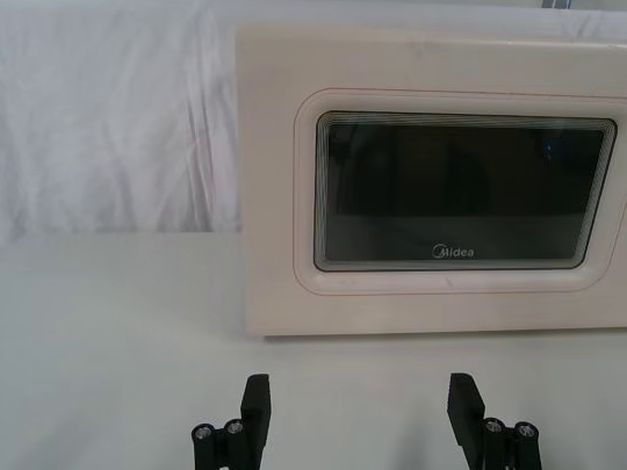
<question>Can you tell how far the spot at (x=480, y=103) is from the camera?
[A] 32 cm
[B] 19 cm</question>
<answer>A</answer>
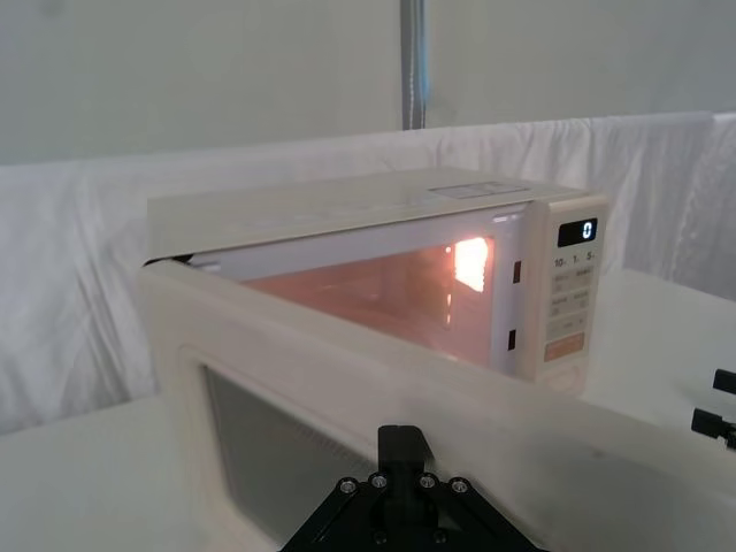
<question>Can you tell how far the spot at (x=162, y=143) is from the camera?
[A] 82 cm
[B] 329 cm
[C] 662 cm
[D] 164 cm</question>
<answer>A</answer>
